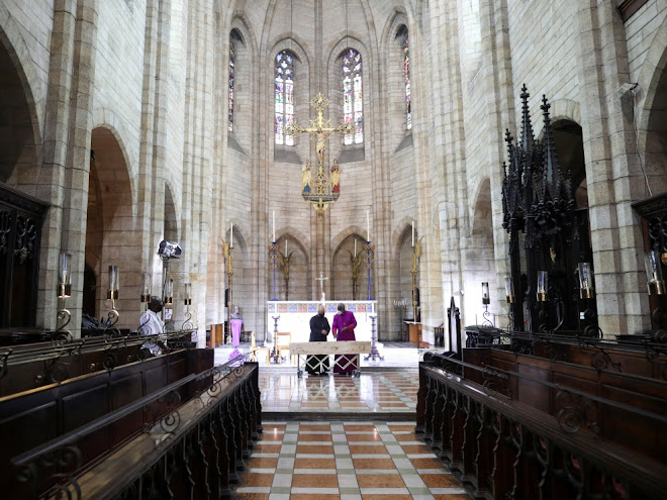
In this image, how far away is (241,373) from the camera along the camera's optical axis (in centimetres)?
550

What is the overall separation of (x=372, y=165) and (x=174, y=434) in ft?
69.2

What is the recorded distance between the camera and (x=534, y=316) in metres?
8.11

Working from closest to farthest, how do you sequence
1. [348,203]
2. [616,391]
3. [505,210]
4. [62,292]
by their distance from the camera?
[616,391], [62,292], [505,210], [348,203]

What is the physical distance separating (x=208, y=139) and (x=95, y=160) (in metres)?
6.67

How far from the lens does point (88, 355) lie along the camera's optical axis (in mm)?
4851

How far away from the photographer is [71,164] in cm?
747

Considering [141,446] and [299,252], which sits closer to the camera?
[141,446]

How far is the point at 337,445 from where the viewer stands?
5.39 metres

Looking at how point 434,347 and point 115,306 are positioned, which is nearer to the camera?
point 115,306

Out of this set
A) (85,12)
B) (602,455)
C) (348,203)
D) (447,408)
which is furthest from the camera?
(348,203)

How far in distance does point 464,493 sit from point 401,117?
2044 centimetres

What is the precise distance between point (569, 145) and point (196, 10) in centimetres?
1172

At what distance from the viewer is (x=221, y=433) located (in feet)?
13.3

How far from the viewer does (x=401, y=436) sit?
580cm

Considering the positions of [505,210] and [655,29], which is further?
[505,210]

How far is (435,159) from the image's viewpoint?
16715 mm

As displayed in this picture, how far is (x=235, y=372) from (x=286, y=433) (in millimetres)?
1174

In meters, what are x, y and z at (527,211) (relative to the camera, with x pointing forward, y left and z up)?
(8.45, -3.15, 0.63)

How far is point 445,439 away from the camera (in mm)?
4979

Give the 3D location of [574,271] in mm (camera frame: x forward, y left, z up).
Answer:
(8368, -3874, -341)

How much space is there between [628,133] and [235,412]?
6154mm

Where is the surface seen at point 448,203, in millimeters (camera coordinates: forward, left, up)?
(15256, -3380, 1373)
